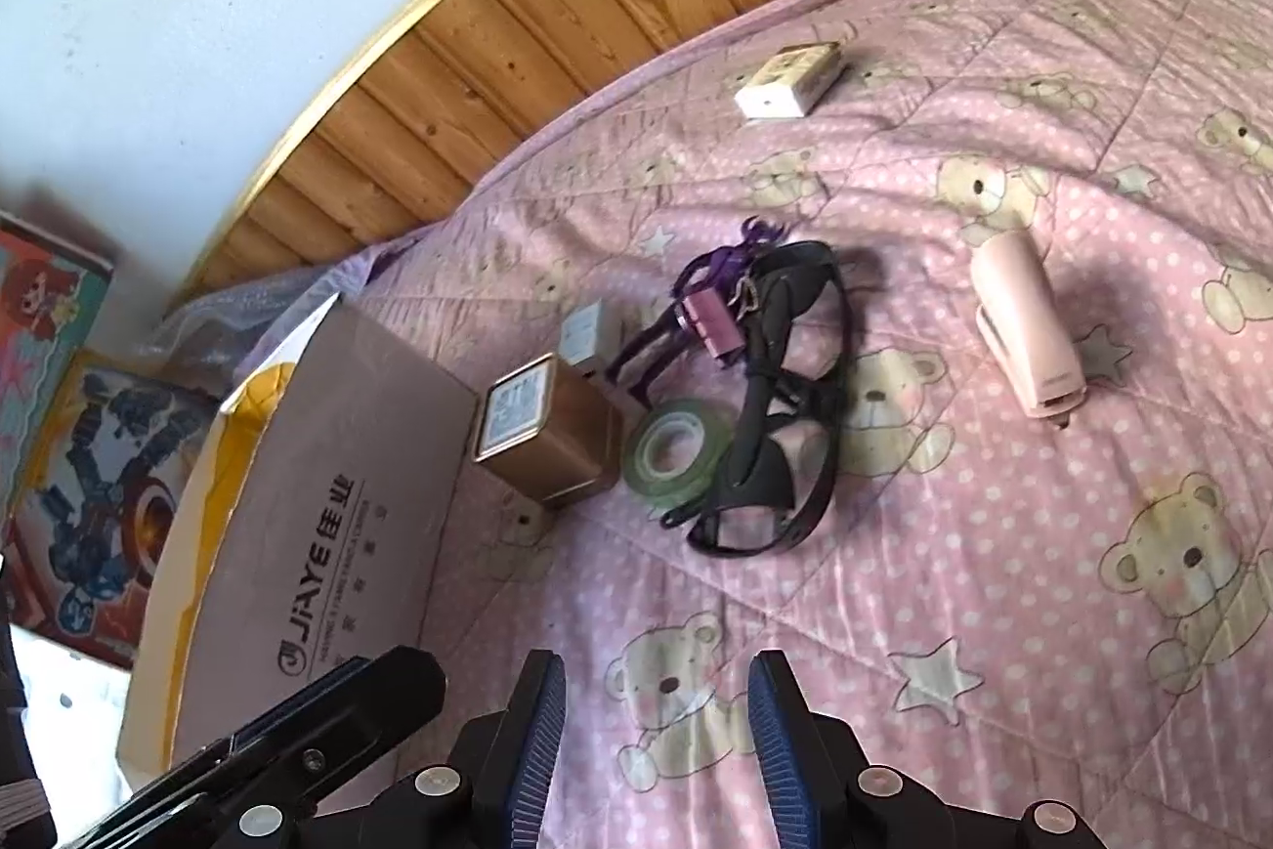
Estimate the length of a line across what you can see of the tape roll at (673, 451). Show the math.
Real size ≈ 4.9 cm
Opposite edges: (648, 502), (700, 400)
Size in pixels = √((700 - 648)² + (502 - 400)²) = 114 px
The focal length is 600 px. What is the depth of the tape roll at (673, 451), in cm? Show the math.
Depth = focal length · real size / size in pixels = 600 · 4.9 / 114 = 25.8 cm
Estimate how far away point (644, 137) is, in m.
0.43
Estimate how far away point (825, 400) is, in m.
0.23
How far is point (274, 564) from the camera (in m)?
0.24
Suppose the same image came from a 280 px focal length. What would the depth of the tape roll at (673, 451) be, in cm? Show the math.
Depth = focal length · real size / size in pixels = 280 · 4.9 / 114 = 12.0 cm
